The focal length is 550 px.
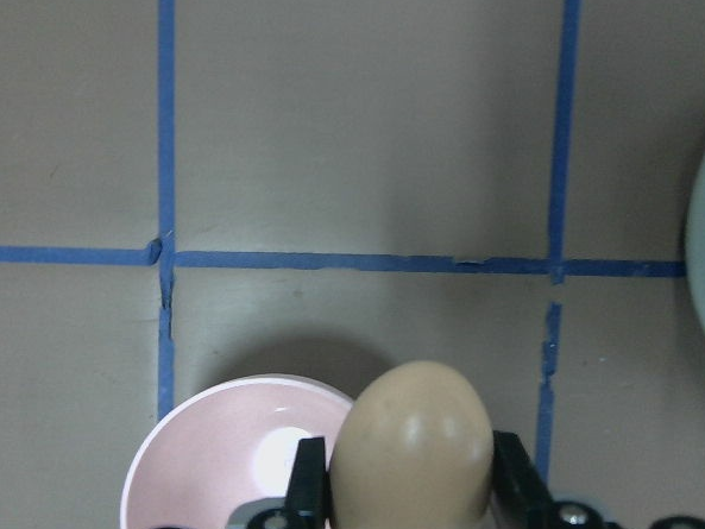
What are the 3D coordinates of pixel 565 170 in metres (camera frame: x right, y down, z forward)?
(0.129, -0.057, 0.331)

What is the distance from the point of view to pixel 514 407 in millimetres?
344

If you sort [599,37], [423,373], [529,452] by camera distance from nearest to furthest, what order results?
1. [423,373]
2. [599,37]
3. [529,452]

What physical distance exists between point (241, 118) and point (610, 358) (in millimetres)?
271

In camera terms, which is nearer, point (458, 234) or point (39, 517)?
point (458, 234)

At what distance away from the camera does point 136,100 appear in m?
0.34

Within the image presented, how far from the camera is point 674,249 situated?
1.091ft

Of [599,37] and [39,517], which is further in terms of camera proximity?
[39,517]

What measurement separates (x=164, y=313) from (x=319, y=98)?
163mm

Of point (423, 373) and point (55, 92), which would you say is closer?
point (423, 373)

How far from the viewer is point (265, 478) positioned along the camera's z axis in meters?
0.34

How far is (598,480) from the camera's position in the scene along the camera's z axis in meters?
0.35

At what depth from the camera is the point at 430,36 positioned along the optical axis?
32.7cm

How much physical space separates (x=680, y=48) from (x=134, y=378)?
38.8 centimetres

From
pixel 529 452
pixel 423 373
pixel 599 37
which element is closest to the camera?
pixel 423 373

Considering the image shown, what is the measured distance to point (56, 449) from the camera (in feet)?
1.17

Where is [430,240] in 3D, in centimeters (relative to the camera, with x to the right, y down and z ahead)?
(4.8, -1.5, 33.8)

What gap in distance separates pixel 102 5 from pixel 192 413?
245mm

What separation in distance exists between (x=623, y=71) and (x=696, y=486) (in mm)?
264

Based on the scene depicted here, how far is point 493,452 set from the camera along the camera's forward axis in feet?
0.48

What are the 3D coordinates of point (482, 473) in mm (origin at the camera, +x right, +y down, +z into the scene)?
(32, 51, 134)

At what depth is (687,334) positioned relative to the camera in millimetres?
337

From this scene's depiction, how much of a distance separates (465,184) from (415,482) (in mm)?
237
